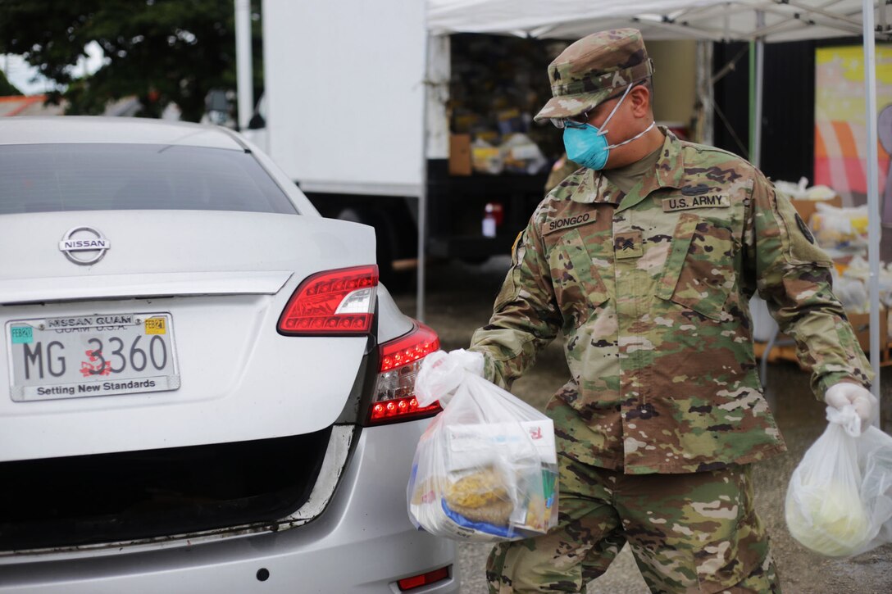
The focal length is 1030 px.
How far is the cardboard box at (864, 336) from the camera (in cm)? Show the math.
Endpoints: (883, 306), (883, 365)
Physical size ≈ 32.9 cm
Apparent size = 365 - 306 = 59 px
Depth = focal length × physical size / apparent size = 1030 × 32.9 / 59 = 574.4 cm
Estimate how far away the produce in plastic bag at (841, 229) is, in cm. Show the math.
Endpoints: (808, 225), (868, 225)
Physical size ≈ 35.5 cm
Apparent size = 868 - 808 = 60 px
Depth = focal length × physical size / apparent size = 1030 × 35.5 / 60 = 609.4 cm
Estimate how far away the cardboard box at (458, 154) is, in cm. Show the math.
Endpoints: (460, 134), (460, 176)
Physical size ≈ 34.1 cm
Apparent size = 176 - 134 = 42 px
Depth = focal length × physical size / apparent size = 1030 × 34.1 / 42 = 836.3 cm
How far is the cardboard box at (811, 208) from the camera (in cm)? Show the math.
Endpoints: (790, 202), (841, 199)
Physical size ≈ 31.6 cm
Apparent size = √((841 - 790)² + (202 - 199)²) = 51 px
Depth = focal length × physical size / apparent size = 1030 × 31.6 / 51 = 638.2 cm
